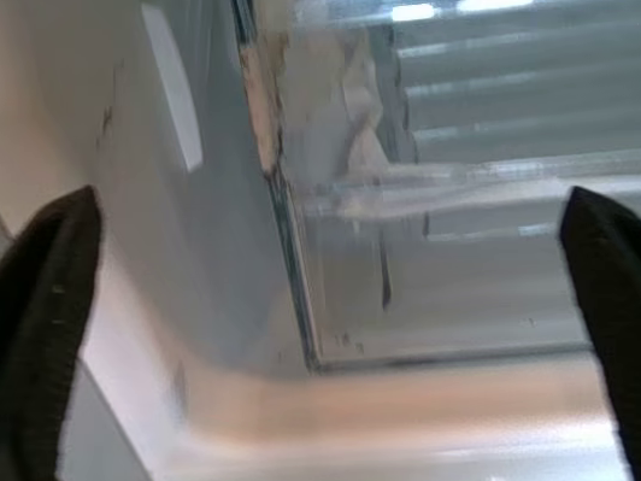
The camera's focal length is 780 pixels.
In this picture, how far from the camera is the spot at pixel (588, 404)? I need it in metres. A rough figure will do. Number only.
0.25
Say how far the spot at pixel (588, 404) is from the spot at pixel (324, 471). I need it in metres. A rough figure will do. Number only.
0.08
For this image, determine the depth of the spot at pixel (105, 398). I need it in metres. A rough figure will do. Number only.
0.23
Along the viewing direction, how far away is the spot at pixel (535, 439)? I need it in metres. A rough figure will do. Number only.
0.25
distance from camera to the spot at pixel (175, 388)? I need it in metres. A rough figure will do. Number only.
0.23
depth from camera for the spot at pixel (405, 429)
I need it in metres. A rough figure will do. Number only.
0.25
I want to know how far the spot at pixel (324, 471) is from the camera. I need it in metres. A rough figure will do. Number only.
0.25
Camera distance of the spot at pixel (525, 388)? I need it in metres. A rough figure will do. Number only.
0.25
